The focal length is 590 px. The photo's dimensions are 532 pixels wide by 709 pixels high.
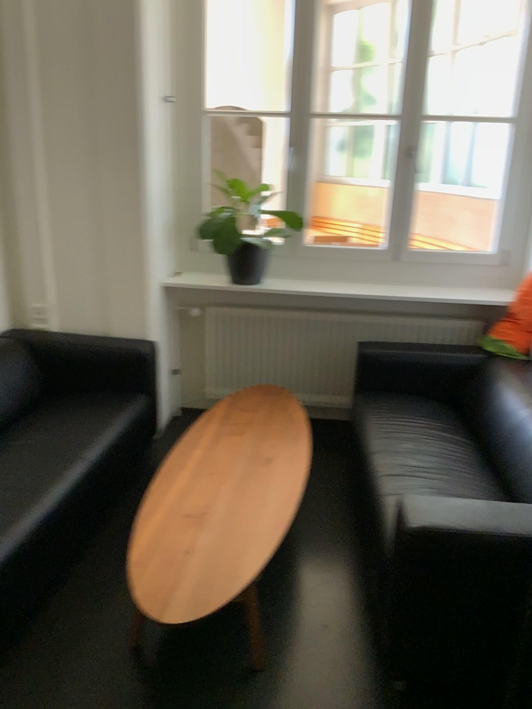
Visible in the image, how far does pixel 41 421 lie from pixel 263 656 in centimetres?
144

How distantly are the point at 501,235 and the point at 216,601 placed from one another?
2.65 meters

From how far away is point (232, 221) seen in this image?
10.8ft

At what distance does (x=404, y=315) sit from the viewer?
3422 millimetres

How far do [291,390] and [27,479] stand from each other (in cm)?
177

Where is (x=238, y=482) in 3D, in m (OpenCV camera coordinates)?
(-0.10, 0.52, 2.29)

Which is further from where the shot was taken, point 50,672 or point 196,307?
point 196,307

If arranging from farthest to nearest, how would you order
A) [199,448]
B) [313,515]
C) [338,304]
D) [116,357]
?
[338,304] → [116,357] → [313,515] → [199,448]

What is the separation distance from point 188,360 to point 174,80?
1.65 metres

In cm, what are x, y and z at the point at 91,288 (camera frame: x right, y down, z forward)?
(-95, -32, 323)

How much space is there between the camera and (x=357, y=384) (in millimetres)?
3174

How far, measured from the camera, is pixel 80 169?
3.04 m

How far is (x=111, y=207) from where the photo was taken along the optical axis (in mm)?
3074

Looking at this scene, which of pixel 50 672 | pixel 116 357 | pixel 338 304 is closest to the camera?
pixel 50 672

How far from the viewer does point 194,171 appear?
3.65 m

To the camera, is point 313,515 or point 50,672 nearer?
point 50,672

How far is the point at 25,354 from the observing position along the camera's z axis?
2.94m

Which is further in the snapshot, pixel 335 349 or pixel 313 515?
pixel 335 349

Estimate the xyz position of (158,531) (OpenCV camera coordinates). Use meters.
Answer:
(-0.35, 0.61, 1.96)

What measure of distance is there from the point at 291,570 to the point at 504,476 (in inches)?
36.5

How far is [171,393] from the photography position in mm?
3812

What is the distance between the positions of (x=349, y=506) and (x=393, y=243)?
158cm

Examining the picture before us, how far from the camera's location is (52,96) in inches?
116
